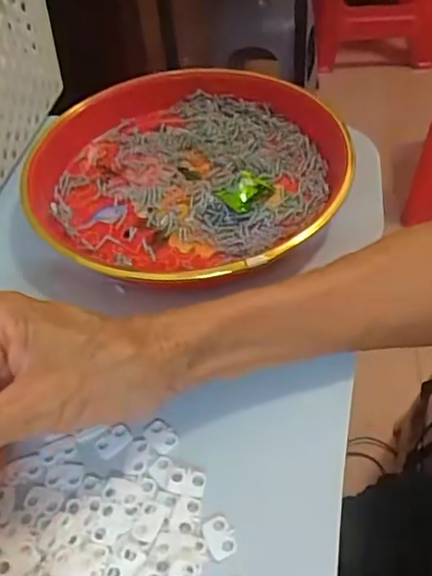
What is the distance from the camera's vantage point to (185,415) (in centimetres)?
29.9

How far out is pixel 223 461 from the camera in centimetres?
28.0

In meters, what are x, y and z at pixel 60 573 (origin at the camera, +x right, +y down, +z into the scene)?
(-0.067, 0.123, 0.244)

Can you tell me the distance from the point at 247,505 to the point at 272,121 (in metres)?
0.30

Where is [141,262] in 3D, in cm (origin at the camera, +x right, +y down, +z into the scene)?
(-4.8, -1.6, 37.5)

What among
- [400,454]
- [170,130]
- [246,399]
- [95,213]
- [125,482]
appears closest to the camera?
[125,482]

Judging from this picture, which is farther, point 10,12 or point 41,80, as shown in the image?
point 41,80

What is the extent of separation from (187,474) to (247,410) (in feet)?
0.16

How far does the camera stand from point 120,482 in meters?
0.27

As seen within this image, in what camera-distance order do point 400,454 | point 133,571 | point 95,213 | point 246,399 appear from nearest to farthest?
point 133,571
point 246,399
point 95,213
point 400,454

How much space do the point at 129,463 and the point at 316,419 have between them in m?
0.10

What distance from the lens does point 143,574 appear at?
24.3 centimetres

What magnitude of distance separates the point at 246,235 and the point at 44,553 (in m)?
0.22

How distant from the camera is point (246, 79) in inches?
18.52

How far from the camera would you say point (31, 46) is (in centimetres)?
44.6

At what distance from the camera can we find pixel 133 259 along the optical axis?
37.3 centimetres

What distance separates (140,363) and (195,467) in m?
0.07

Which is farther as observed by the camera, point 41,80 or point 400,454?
point 400,454

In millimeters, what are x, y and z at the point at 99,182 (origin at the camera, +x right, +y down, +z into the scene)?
(-85, -77, 433)

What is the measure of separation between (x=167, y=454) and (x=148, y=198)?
0.636ft

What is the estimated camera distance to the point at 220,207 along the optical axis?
38.9 cm

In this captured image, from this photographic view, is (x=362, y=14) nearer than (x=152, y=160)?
No

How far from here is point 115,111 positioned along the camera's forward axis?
0.47 meters
